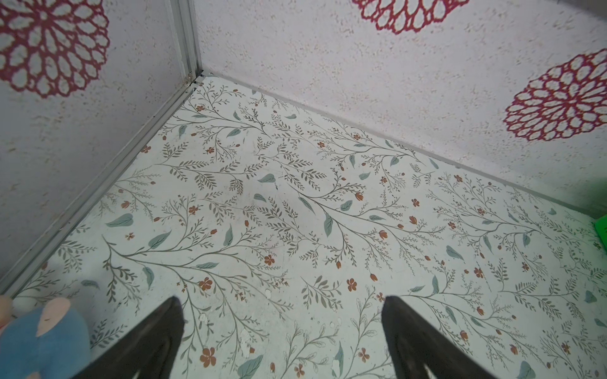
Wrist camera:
**Question:** I want to know the distance between the gripper fingertips and the plush toy located at column 43, row 335.
**Answer:** approx 255 mm

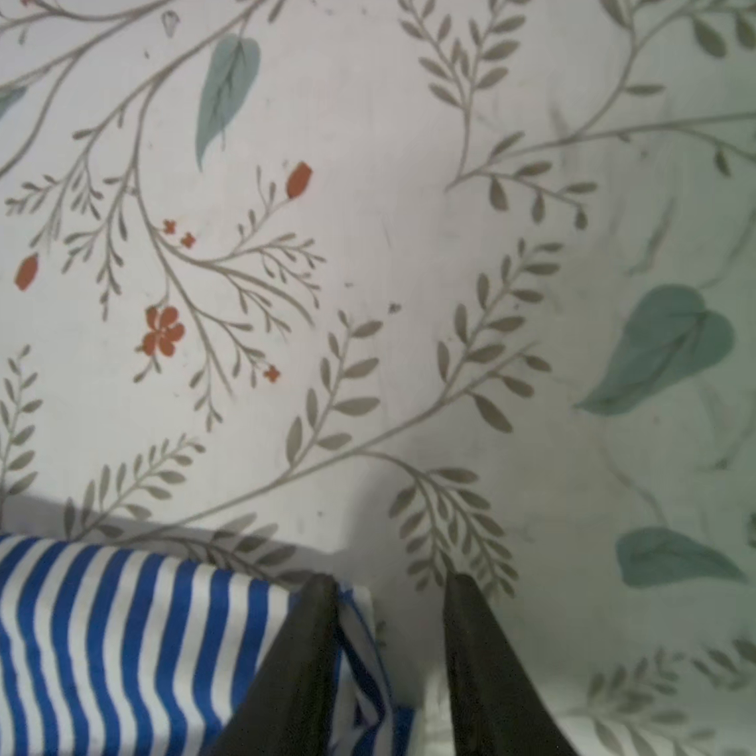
**Question:** I want to know the distance between the gripper fingertips and the striped cloth located at column 0, row 615.
**Answer:** approx 103 mm

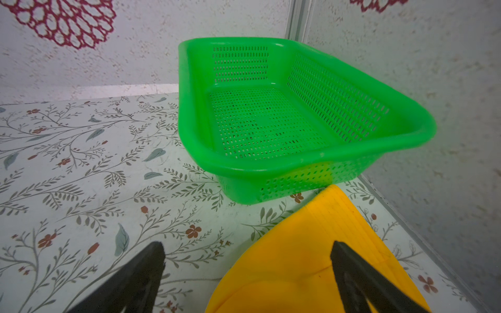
**Question:** I want to know the distance between the gripper fingertips and the yellow cloth located at column 312, row 257.
**Answer:** approx 91 mm

